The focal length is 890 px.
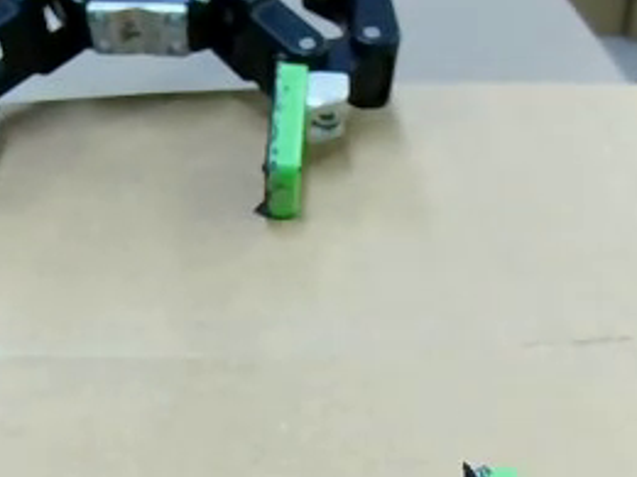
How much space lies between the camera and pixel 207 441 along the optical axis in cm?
16.9

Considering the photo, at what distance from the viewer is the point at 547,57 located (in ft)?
1.821

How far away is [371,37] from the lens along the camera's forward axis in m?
0.277

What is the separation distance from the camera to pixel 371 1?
0.937 ft
